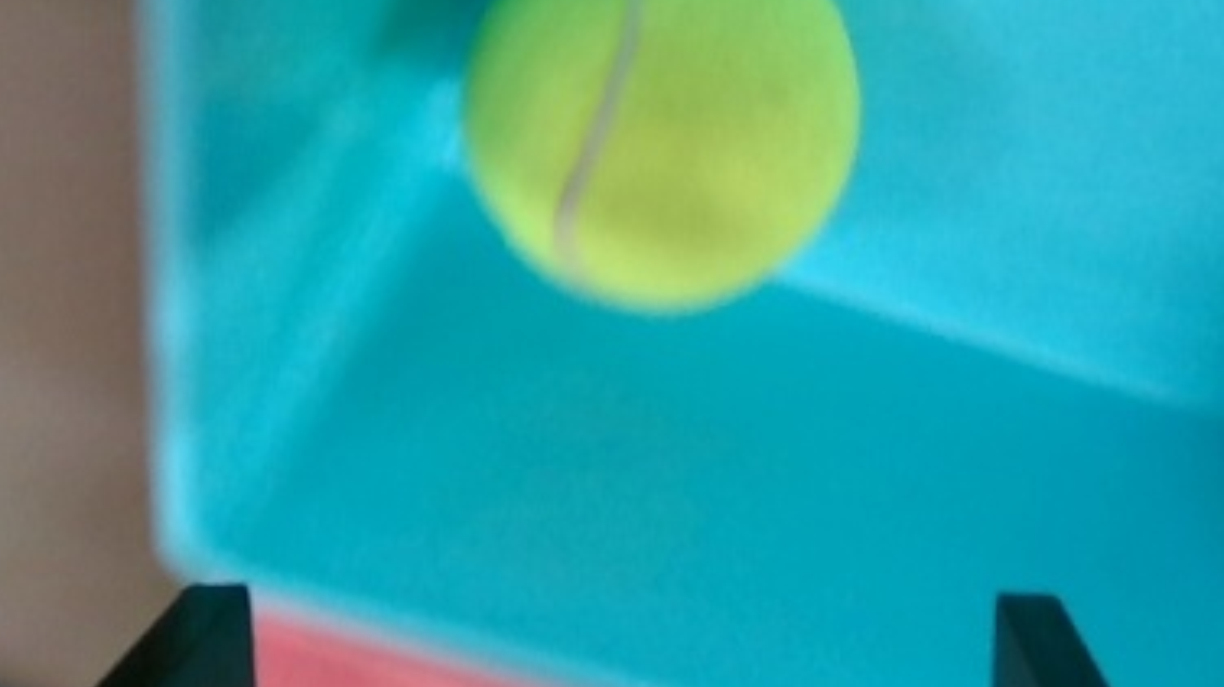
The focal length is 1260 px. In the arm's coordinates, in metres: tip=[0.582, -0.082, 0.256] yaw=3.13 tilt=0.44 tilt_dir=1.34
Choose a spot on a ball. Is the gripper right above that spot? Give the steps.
Ball: pixel (662, 109)
Where the gripper would land: (697, 257)
Offset right in the image ~ -0.007 m
Offset up in the image ~ 0.028 m
Image right, in the arm's axes = (cos(yaw), sin(yaw)) = (cos(3.13), sin(3.13)) = (-1.000, 0.012)
Image up, in the arm's axes = (-sin(yaw), cos(yaw)) = (-0.012, -1.000)
Move = offset right * image right + offset up * image up = -0.007 * (-1.000, 0.012) + 0.028 * (-0.012, -1.000) = (0.007, -0.028) m
New position = tip + move = (0.582, -0.082) + (0.007, -0.028) = (0.589, -0.110) m
Length of the move = sqrt(0.007**2 + (-0.028)**2) = 0.029 m
Lined up (within 0.02 m)? 0.029 >= 0.02, so no
